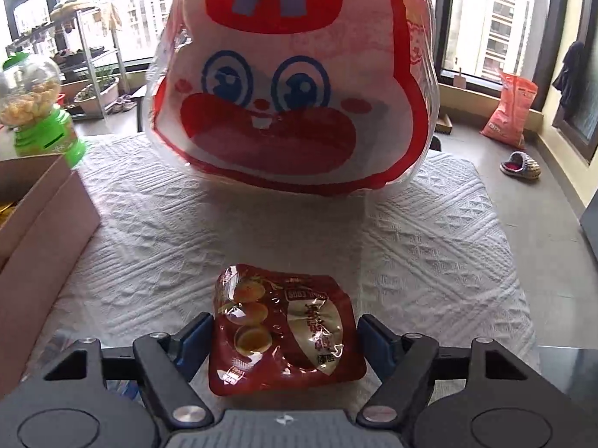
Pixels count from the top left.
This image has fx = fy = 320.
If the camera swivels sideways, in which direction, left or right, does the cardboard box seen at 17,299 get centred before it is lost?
Left
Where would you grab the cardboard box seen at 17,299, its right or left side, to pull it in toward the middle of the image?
Right
